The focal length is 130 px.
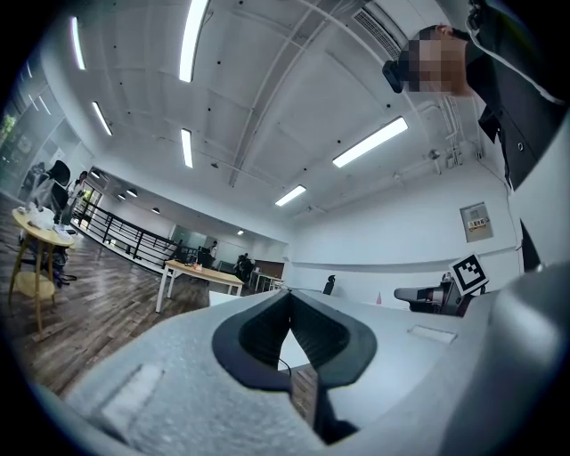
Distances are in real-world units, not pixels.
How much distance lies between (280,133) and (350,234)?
2.650m

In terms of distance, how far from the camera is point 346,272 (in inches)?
111.11

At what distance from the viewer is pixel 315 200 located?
3.944 metres

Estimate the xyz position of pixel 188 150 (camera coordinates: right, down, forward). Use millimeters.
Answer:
(-1982, -1481, 2146)

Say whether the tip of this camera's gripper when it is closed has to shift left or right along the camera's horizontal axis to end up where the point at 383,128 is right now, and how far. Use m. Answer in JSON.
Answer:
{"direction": "right", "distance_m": 1.160}

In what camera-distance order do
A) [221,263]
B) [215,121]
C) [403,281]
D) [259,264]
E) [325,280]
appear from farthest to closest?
[259,264] > [221,263] > [325,280] > [215,121] > [403,281]

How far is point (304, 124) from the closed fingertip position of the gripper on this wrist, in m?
2.637

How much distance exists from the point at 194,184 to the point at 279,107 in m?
3.348

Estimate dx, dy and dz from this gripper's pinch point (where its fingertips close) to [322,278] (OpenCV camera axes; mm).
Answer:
(940, 1398, 3229)

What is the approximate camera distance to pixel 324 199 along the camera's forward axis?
3736 mm

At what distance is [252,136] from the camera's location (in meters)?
2.302

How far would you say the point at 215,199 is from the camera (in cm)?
387.3

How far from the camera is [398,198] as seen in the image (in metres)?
2.174

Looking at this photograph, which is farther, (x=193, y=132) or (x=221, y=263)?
(x=221, y=263)

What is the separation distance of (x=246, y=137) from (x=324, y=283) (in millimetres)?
3883

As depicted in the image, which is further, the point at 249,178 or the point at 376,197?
the point at 249,178

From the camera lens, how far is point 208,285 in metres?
3.615

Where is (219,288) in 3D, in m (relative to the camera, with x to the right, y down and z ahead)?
(-2.129, 2.046, 3.746)

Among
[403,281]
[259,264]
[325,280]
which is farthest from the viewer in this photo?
[259,264]

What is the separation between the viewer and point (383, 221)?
2351 millimetres

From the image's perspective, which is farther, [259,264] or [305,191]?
[259,264]

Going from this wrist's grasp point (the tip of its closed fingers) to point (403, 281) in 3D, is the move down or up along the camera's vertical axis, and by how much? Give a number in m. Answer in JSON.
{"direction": "down", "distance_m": 0.931}

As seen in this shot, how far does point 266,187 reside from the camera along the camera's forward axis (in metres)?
4.023

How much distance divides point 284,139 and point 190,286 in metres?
4.162

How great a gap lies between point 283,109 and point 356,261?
320.2 cm

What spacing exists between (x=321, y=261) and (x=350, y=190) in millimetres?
2011

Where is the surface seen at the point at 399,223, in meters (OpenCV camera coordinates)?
(2.070, -0.007, 2.052)
